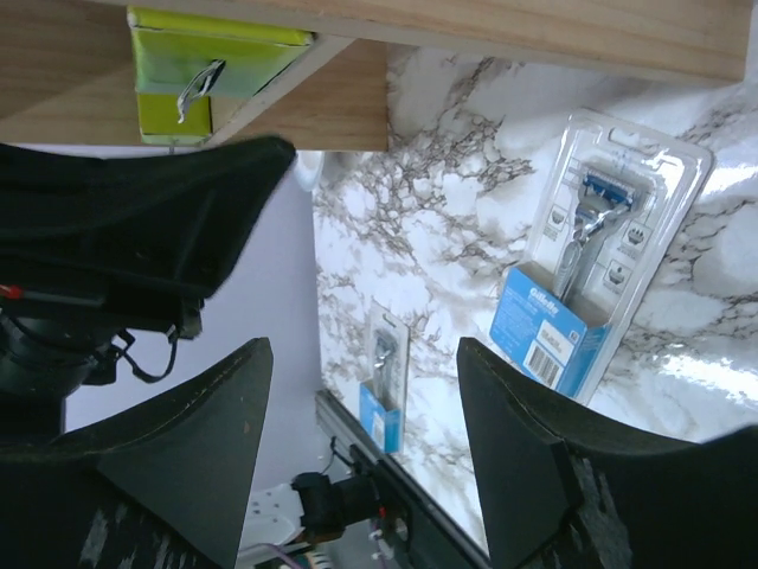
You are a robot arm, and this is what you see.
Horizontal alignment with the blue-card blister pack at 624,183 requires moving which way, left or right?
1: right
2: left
1
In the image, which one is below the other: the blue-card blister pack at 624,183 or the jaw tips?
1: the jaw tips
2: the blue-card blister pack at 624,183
1
